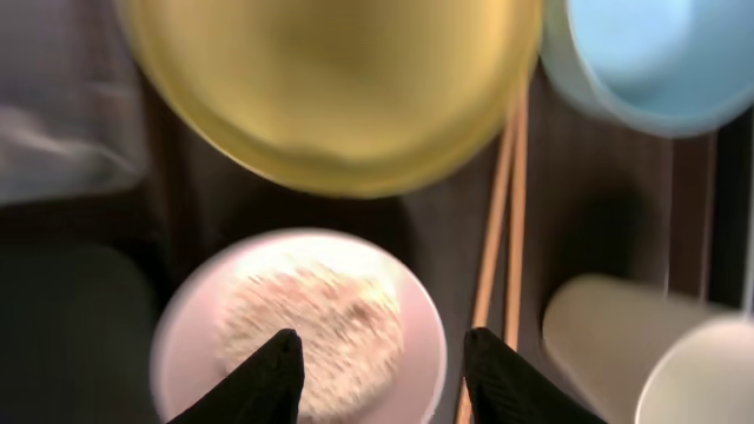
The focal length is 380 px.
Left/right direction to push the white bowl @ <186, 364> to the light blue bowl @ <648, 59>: right.
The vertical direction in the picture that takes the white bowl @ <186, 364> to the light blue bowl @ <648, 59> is up.
